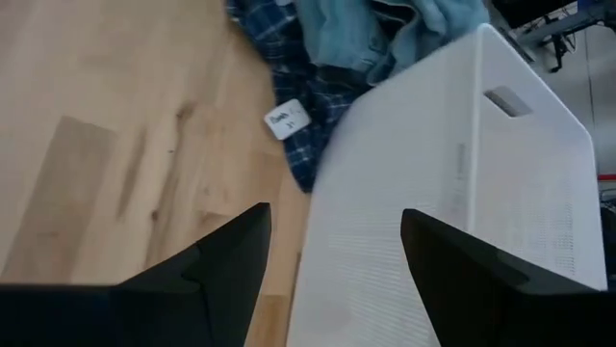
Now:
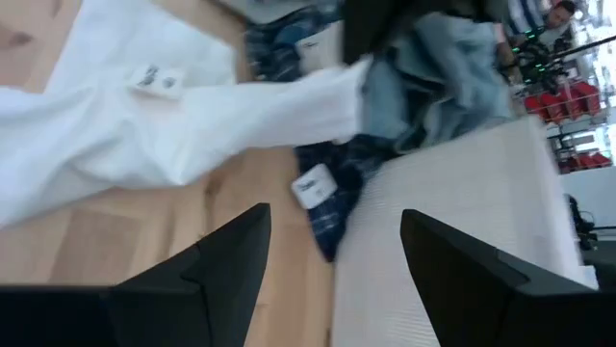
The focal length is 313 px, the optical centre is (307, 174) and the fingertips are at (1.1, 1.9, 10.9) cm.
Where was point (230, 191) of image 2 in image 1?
[201, 118]
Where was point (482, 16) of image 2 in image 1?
out of view
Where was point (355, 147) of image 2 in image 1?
[327, 82]
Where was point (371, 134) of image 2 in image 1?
[340, 67]
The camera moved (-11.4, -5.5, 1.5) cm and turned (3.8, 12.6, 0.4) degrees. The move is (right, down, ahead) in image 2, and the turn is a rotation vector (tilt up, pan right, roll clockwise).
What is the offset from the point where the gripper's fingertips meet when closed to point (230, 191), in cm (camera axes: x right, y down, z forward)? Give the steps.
Same point in image 1: (201, 118)
Lens distortion: small
Without the rotation = (201, 118) rotated by (-3.8, -12.6, -0.4) degrees = (118, 135)
Shift in x = 118 - 230 = -112 px
Pixels from centre = 118 - 307 = -189 px
Depth = (focal length * move right - pixels from centre * move ahead) / shift = (313 * (-11.4) - (-189) * 1.5) / (-112) = (-3568.2 - (-283.5)) / (-112) = -3284.7 / (-112) = 29.3 cm
Right of the camera = (x - centre x) * depth / focal length = (230 - 307) * 29.3 / 313 = -7.2 cm
Down from the camera = (y - centre y) * depth / focal length = (191 - 174) * 29.3 / 313 = 1.6 cm
Offset = (right, down, depth) - fingertips = (-7.2, 1.6, 29.3) - (1.1, 1.9, 10.9) = (-8.3, -0.3, 18.4) cm
Would closing now pinch that exact spot? no
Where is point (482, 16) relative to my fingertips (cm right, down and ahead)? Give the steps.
Same point in image 1: out of view, so can't triangulate
Depth by eye ≈ 22.2 cm
Right of the camera ≈ 12.6 cm
Down from the camera ≈ -11.3 cm
Offset = (right, down, depth) - fingertips = (12.6, -11.3, 22.2) - (1.1, 1.9, 10.9) = (11.5, -13.2, 11.3) cm
Would closing now pinch that exact spot? no
